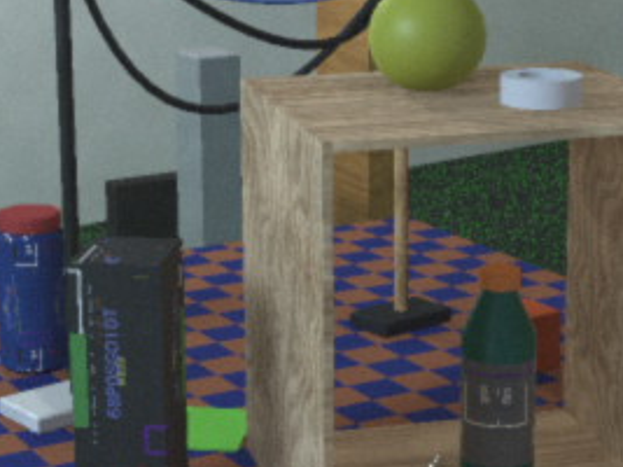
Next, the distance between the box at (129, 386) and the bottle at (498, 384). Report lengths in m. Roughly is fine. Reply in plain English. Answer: Roughly 0.3 metres.
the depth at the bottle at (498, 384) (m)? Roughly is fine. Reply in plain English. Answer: Roughly 1.3 metres.
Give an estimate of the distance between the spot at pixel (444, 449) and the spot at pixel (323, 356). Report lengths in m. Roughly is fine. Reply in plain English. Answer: About 0.3 metres apart.
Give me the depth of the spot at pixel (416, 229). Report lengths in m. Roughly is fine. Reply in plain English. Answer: Around 2.1 metres.
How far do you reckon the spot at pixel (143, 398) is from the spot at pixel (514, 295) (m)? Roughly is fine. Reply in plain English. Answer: Looks like 0.3 metres.
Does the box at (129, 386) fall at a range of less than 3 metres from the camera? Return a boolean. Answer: true
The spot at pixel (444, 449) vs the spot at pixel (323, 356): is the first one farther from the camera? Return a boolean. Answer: true
